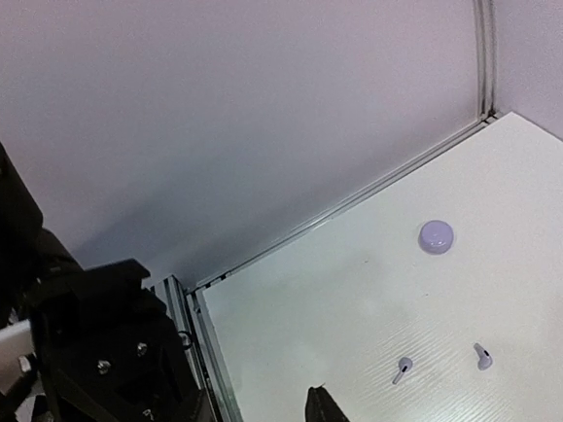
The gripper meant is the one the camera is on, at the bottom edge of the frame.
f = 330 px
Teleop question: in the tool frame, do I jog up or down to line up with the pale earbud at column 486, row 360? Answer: Down.
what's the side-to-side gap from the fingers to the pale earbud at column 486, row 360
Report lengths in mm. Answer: Right: 259 millimetres.
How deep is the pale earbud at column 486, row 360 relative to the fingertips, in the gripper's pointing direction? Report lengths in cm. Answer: About 13.7 centimetres.
